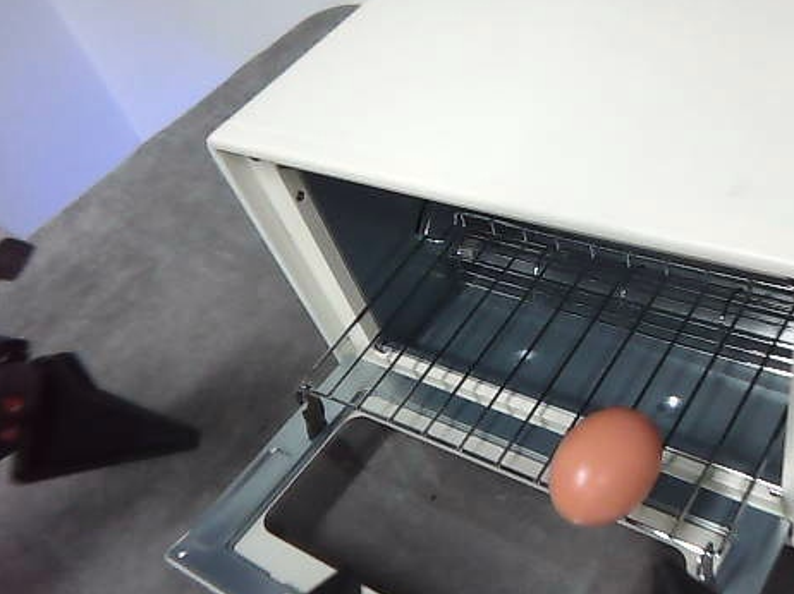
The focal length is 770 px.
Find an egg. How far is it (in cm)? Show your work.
Position in the image: (604, 472)
Edge pixels: (559, 512), (650, 421)
Apparent size = √((650 - 559)² + (512 - 421)²) = 129 px
Real size ≈ 6.1 cm
Depth = focal length × real size / apparent size = 770 × 6.1 / 129 = 36.4 cm
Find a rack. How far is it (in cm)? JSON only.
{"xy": [509, 328], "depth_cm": 50.9}
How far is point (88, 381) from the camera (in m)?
0.421
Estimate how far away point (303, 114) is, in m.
0.368
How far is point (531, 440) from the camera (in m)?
0.436
